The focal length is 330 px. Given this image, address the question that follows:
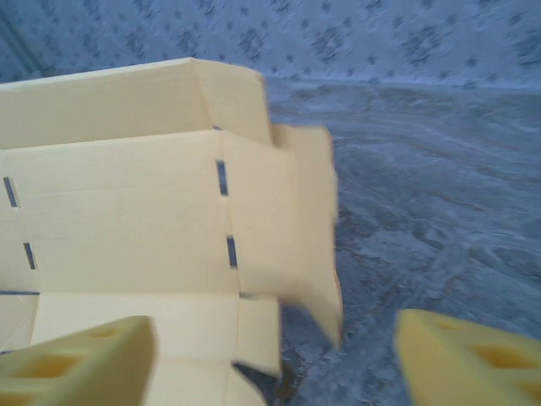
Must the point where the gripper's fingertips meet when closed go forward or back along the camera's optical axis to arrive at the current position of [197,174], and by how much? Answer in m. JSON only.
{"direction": "forward", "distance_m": 0.090}

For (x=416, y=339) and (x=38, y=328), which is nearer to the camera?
(x=416, y=339)

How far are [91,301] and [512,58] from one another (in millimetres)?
474

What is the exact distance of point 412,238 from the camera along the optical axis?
0.838 feet

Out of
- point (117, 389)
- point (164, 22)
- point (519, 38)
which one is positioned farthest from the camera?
point (164, 22)

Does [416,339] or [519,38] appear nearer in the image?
[416,339]

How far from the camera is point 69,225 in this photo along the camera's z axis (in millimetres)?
209

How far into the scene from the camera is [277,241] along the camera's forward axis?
18.0 centimetres

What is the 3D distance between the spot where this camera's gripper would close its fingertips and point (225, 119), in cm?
10.8

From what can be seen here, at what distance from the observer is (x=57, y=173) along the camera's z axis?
0.20 m

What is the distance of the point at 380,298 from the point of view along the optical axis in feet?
0.75

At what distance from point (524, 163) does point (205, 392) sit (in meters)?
0.31

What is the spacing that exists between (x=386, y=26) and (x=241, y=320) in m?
0.38

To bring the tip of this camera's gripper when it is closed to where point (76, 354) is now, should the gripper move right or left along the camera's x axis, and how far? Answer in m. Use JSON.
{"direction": "left", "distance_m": 0.043}

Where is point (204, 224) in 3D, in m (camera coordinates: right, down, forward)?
(-0.039, 0.012, 0.193)

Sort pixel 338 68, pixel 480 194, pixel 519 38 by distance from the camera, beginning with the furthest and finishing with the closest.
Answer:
pixel 338 68, pixel 519 38, pixel 480 194

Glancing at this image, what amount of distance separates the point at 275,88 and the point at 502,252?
33.1 cm

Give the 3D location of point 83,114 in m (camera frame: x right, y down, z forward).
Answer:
(-0.102, -0.048, 0.177)

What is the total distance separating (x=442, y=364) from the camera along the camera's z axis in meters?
0.07

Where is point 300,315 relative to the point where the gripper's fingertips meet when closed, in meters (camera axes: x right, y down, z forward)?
(0.019, 0.043, 0.137)

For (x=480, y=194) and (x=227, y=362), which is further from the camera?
(x=480, y=194)

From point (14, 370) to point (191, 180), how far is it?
0.13m

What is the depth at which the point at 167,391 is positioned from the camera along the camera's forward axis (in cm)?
19.3

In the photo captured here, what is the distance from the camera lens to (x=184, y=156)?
7.15 inches

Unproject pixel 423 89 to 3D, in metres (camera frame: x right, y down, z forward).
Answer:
(0.180, -0.136, 0.390)

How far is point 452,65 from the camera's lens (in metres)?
0.39

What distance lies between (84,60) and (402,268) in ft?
2.34
